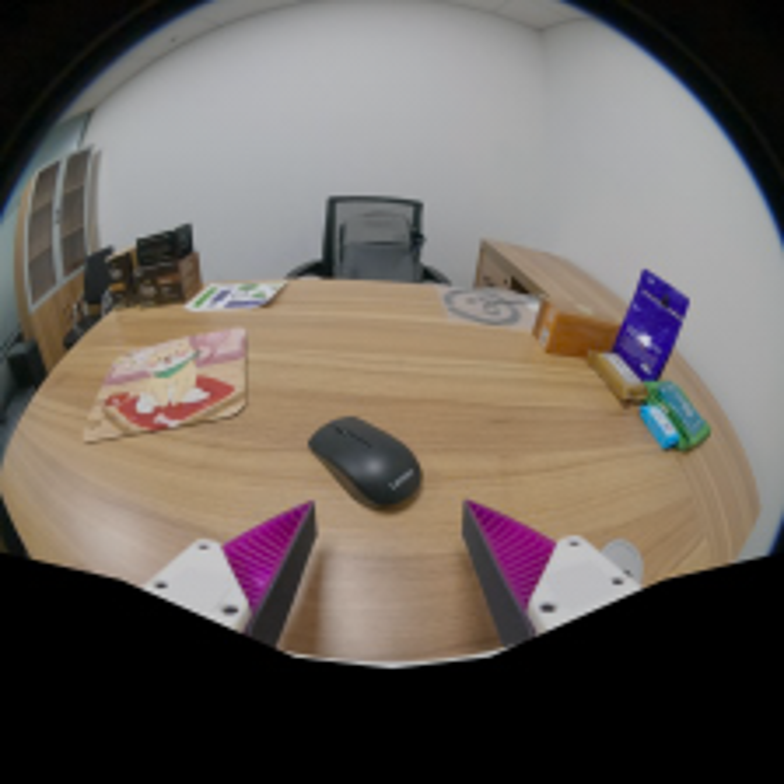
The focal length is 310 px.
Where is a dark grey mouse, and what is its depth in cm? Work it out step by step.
Position in the image: (372, 463)
Opposite edges: (344, 483), (391, 436)
Size in the image = sqrt((391 - 344)^2 + (483 - 436)^2) = 66 px
Physical size ≈ 5.5 cm
Distance from the camera = focal length * physical size / size in the image = 310 * 5.5 / 66 = 25.8 cm
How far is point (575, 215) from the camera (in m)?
1.12
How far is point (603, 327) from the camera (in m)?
0.43
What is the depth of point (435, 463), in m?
0.28
